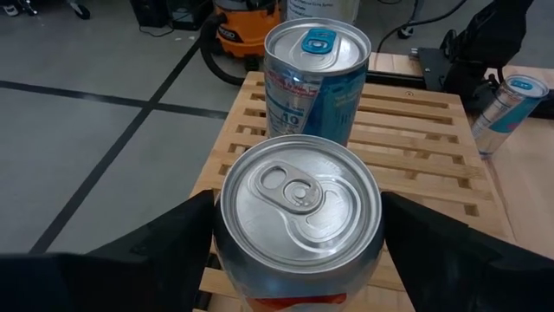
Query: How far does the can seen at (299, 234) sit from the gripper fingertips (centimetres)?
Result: 2.1 centimetres
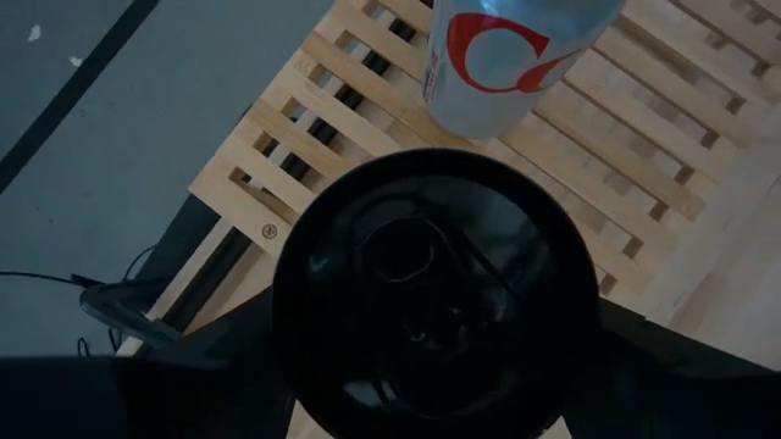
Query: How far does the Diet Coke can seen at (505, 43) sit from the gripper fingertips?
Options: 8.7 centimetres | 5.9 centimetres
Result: 8.7 centimetres
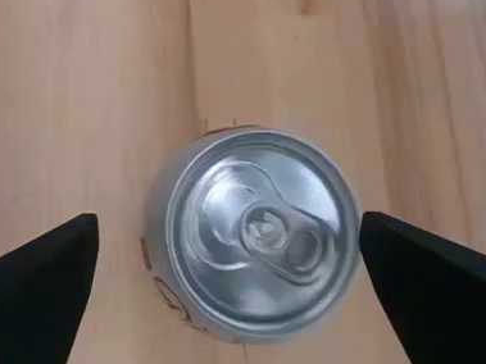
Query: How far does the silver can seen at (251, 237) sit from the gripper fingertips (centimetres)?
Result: 0.5 centimetres
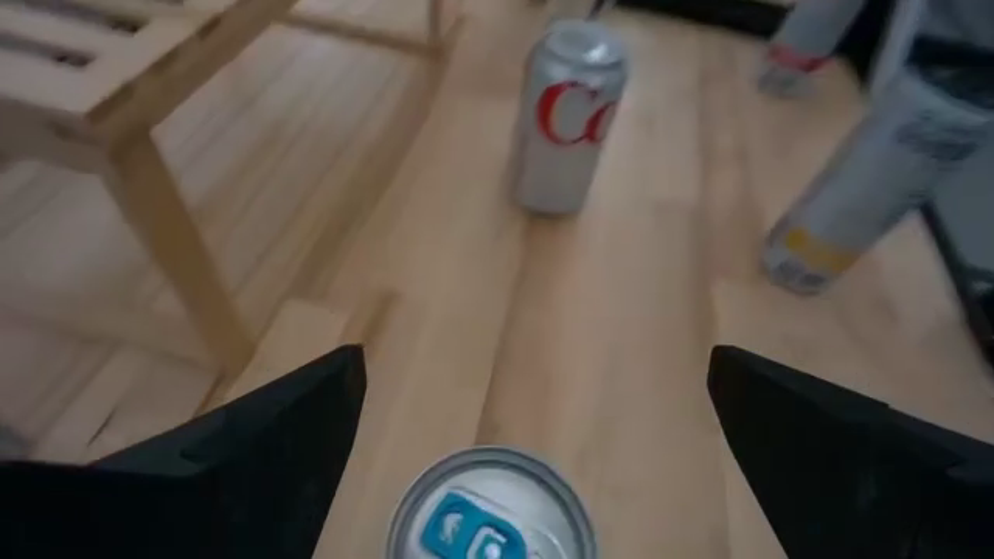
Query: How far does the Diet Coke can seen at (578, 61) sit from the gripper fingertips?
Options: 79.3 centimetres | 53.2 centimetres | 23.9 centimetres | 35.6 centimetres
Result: 23.9 centimetres
